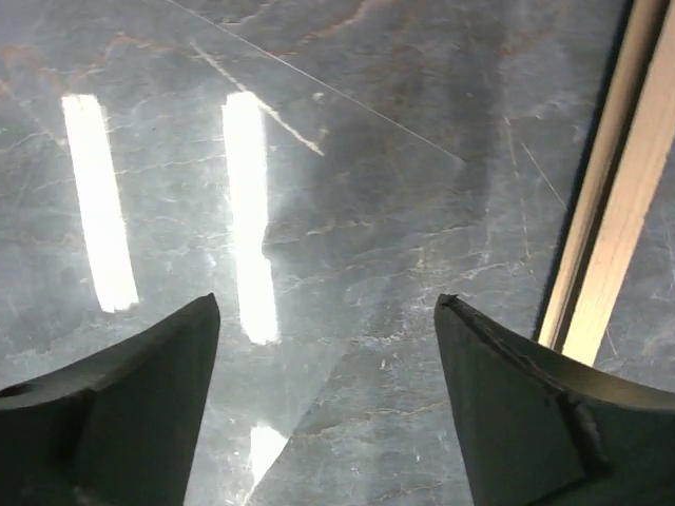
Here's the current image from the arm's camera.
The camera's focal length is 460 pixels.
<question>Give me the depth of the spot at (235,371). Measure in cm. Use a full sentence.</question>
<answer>In camera coordinates, the spot at (235,371) has a depth of 24.0 centimetres.</answer>
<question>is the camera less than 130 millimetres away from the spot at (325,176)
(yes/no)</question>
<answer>No.</answer>
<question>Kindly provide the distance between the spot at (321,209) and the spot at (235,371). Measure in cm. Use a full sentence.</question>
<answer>The distance separating the spot at (321,209) and the spot at (235,371) is roughly 10.2 centimetres.</answer>
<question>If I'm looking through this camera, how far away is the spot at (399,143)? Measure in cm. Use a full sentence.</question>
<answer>Along the camera's viewing axis, the spot at (399,143) is 18.7 centimetres out.</answer>
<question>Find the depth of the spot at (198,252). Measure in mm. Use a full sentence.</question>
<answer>The spot at (198,252) appears at a camera distance of 215 millimetres.</answer>
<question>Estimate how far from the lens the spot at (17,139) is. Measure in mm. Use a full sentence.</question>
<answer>Looking through the camera, the spot at (17,139) is about 202 millimetres away.</answer>
